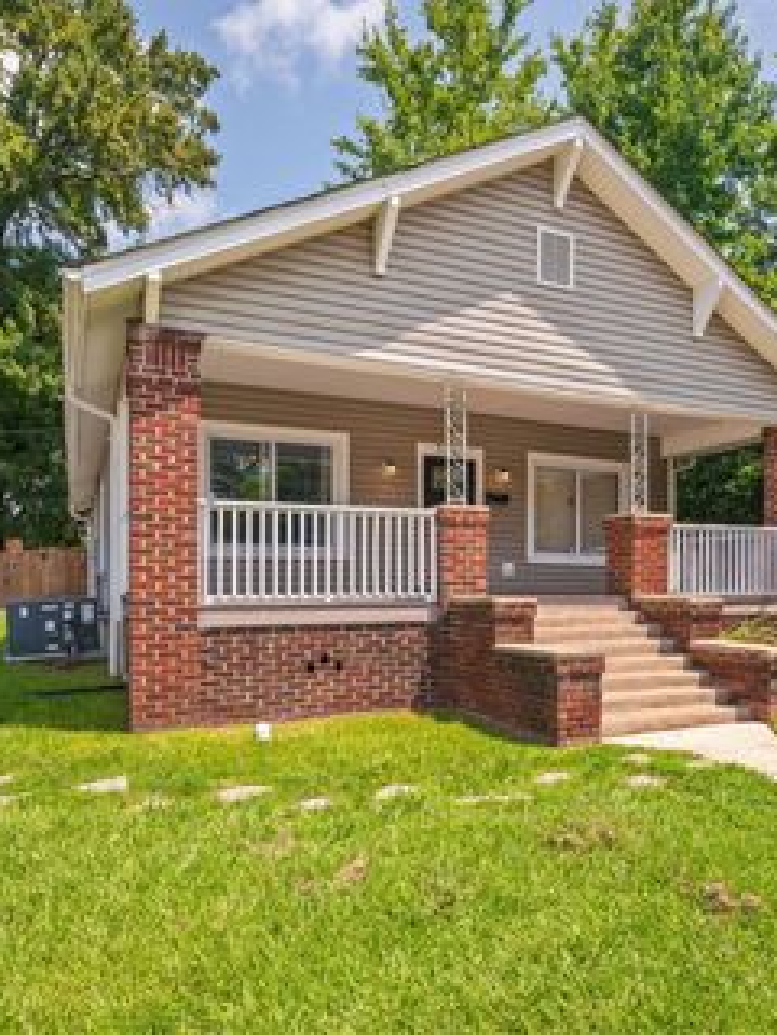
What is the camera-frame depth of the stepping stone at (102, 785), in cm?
516.4
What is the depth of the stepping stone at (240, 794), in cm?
505.5
